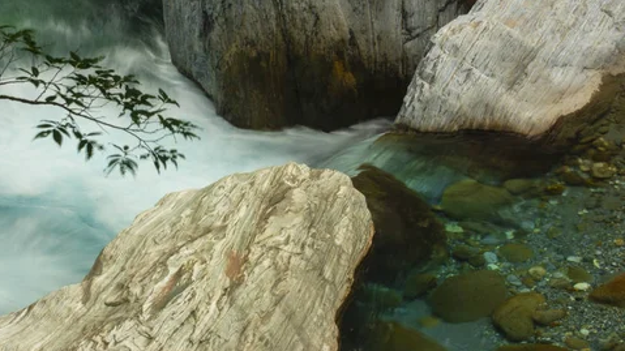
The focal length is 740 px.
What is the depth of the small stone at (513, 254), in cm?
446.5
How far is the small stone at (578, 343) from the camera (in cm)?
366.0
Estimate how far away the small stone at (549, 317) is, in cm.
385.2
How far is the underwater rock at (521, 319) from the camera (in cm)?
390.8
